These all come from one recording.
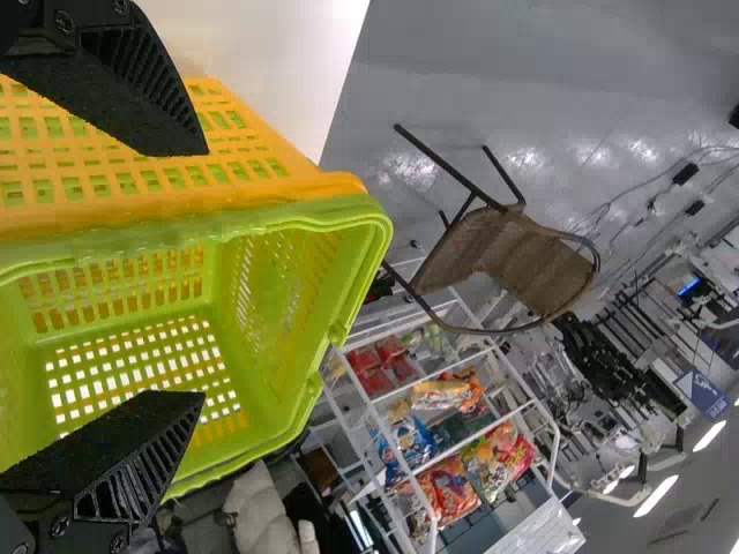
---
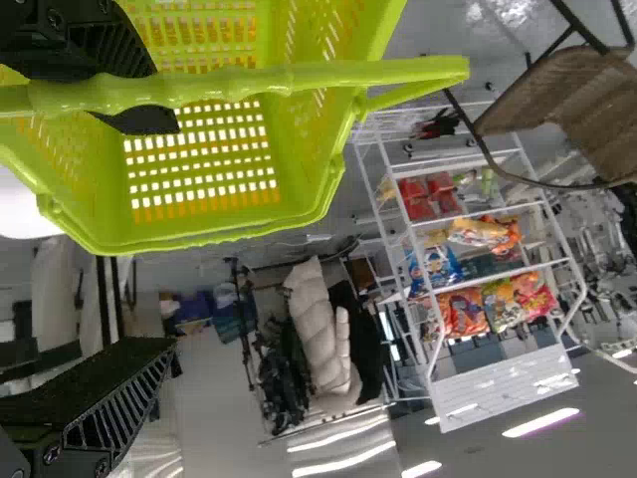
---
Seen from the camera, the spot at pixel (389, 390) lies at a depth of 3.91 m.
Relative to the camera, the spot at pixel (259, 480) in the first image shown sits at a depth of 3.21 m.
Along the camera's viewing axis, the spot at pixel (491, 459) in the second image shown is 4.80 m out.
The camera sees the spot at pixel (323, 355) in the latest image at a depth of 3.35 m.
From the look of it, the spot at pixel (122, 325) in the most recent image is 1.97 m from the camera.
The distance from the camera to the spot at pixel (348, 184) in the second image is 2.71 m.
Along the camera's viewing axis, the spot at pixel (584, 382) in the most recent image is 6.85 m out.
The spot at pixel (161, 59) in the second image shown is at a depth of 0.44 m.
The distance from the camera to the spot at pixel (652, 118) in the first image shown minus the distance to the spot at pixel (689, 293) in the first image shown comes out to -4.85 m.
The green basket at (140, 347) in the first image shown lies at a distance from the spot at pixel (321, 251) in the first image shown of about 0.29 m.
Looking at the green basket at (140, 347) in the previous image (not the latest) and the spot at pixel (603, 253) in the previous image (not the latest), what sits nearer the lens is the green basket at (140, 347) in the previous image (not the latest).
